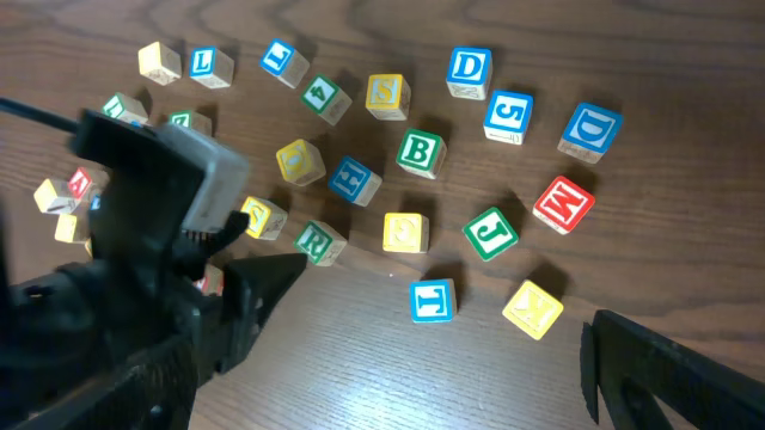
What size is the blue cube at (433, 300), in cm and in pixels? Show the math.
Actual size ≈ 3.4 cm
Endpoints: (410, 302), (455, 300)
Size in the image = √((455 - 410)² + (302 - 300)²) = 45 px
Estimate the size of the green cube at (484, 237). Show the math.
Actual size ≈ 3.1 cm
Endpoints: (472, 246), (508, 222)
Size in the image = √((508 - 472)² + (246 - 222)²) = 43 px
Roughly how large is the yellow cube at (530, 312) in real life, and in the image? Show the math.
Actual size ≈ 3.0 cm
Endpoints: (520, 327), (546, 292)
Size in the image = √((546 - 520)² + (327 - 292)²) = 44 px
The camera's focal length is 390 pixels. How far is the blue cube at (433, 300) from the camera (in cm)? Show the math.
Depth = focal length × actual size / size in the image = 390 × 3.4 / 45 = 29.5 cm
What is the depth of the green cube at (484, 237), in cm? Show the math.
Depth = focal length × actual size / size in the image = 390 × 3.1 / 43 = 28.1 cm
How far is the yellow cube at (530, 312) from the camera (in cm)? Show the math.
Depth = focal length × actual size / size in the image = 390 × 3.0 / 44 = 26.6 cm
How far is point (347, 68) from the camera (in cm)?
37.4
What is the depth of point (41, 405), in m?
0.15
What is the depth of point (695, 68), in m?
0.28
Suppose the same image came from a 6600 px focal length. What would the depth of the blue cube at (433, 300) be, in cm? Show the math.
Depth = focal length × actual size / size in the image = 6600 × 3.4 / 45 = 498.7 cm
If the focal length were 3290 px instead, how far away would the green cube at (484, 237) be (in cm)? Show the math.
Depth = focal length × actual size / size in the image = 3290 × 3.1 / 43 = 237.2 cm
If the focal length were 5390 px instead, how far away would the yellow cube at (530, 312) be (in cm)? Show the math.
Depth = focal length × actual size / size in the image = 5390 × 3.0 / 44 = 367.5 cm
